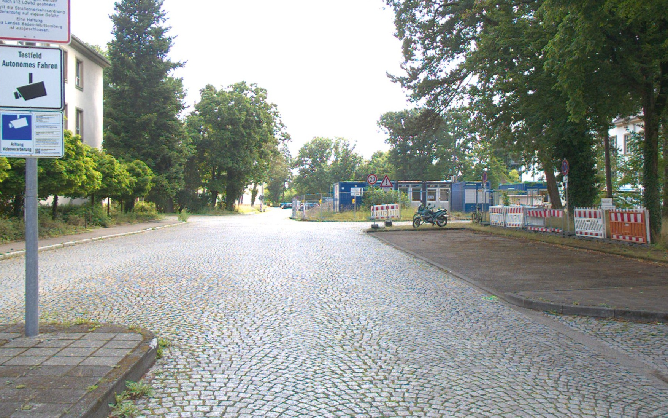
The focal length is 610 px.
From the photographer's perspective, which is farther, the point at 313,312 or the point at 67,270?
the point at 67,270

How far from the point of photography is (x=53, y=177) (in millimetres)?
24147

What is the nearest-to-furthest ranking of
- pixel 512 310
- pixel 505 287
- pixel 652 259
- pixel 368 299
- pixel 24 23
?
pixel 24 23, pixel 512 310, pixel 368 299, pixel 505 287, pixel 652 259

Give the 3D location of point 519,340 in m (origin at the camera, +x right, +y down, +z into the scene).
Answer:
(2.21, 1.48, 7.29)

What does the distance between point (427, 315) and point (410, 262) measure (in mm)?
7810

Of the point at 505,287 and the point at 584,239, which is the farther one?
the point at 584,239

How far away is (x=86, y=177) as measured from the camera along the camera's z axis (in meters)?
29.7

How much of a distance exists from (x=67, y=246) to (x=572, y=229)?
1964 cm

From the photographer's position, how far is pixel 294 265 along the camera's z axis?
1545 centimetres

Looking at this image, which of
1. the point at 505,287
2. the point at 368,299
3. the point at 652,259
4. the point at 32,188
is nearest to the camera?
the point at 368,299

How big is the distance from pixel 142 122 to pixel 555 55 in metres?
35.7

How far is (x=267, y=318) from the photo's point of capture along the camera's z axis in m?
8.17

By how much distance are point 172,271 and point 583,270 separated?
919 centimetres

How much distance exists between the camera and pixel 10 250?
20.5 m

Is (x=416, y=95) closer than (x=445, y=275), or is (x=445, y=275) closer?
(x=445, y=275)

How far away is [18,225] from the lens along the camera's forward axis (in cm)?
2295

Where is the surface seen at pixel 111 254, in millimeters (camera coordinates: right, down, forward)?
(-6698, 1310, 18533)

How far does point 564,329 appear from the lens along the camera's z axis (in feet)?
26.6

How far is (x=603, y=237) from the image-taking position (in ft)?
69.6

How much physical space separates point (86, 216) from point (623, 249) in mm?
28634

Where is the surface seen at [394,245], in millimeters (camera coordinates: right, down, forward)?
(2367, 1356, 23828)

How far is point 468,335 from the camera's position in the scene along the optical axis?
7.59 metres

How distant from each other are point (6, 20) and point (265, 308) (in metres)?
4.80
